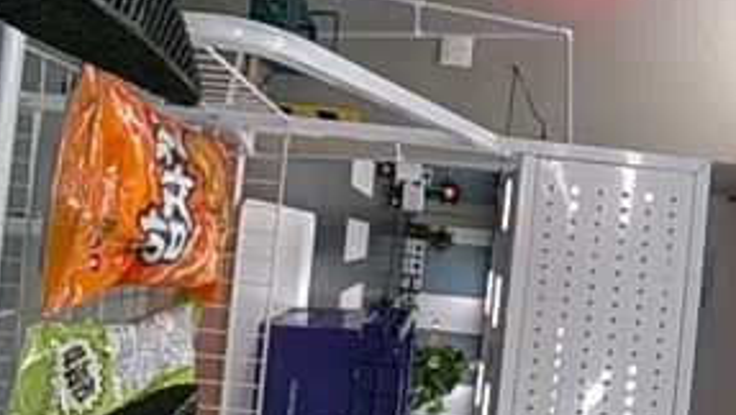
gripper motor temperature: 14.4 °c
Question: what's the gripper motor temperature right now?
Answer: 14.4 °c

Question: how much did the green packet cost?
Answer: can't tell from the photo

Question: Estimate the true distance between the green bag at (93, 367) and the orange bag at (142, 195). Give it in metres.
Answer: 0.122

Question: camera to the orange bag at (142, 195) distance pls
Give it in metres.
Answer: 0.403

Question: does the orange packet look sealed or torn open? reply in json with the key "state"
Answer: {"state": "sealed"}

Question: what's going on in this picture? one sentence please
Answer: a sideways view of a white wire rack holding snack packets with korean writing, with a white perforated panel, a dark blue boxy object and some plants in the room beyond.

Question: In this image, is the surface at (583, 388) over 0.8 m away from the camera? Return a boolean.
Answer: false

